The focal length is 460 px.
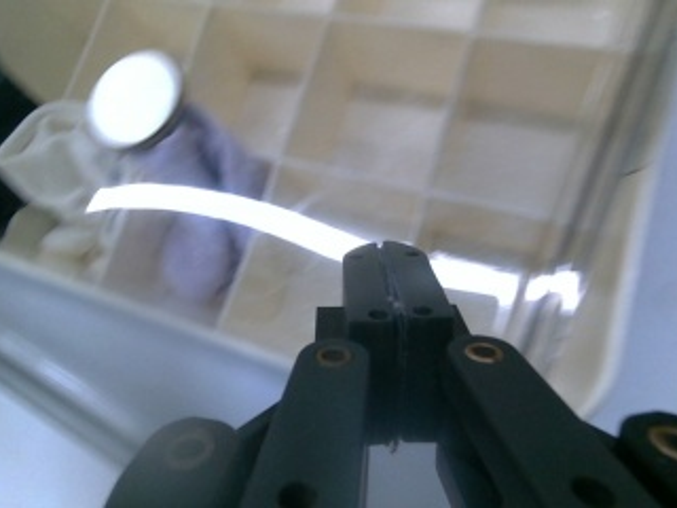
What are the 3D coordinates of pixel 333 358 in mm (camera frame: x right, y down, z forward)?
(-1, 17, 74)

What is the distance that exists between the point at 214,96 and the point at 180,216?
72 millimetres

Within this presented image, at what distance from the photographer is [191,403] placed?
0.709ft

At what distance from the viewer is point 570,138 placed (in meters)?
0.196

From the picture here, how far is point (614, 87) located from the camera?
0.585ft

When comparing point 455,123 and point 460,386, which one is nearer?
point 460,386

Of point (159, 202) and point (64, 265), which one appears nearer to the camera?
point (159, 202)

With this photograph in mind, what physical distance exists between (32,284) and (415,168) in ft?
0.707

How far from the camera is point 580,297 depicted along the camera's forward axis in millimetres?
181

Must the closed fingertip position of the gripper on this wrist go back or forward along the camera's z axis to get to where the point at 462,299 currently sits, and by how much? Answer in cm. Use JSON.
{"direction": "forward", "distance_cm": 8.2}

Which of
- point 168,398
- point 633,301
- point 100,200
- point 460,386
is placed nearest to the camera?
point 460,386

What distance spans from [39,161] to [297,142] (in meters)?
0.104

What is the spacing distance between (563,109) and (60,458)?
0.287 metres

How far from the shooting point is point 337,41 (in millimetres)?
194

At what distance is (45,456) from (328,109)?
220 mm

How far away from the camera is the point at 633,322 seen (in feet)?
0.579

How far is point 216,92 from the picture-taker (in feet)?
0.717

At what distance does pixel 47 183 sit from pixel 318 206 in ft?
0.370

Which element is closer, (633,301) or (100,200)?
(633,301)

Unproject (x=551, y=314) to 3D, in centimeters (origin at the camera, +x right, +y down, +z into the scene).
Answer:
(8.5, 2.4, 18.3)

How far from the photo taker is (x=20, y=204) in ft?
0.658

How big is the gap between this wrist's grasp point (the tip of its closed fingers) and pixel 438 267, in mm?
93

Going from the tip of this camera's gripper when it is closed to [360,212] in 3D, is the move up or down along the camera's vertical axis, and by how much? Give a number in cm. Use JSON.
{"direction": "up", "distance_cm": 2.5}

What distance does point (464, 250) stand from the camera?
0.198m

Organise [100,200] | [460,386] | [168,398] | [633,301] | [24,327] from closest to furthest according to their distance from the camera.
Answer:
1. [460,386]
2. [633,301]
3. [100,200]
4. [168,398]
5. [24,327]

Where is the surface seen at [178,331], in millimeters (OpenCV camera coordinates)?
(-78, 38, 225)

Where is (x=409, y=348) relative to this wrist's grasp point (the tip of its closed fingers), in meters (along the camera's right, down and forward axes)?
(0.003, 0.010, -0.031)
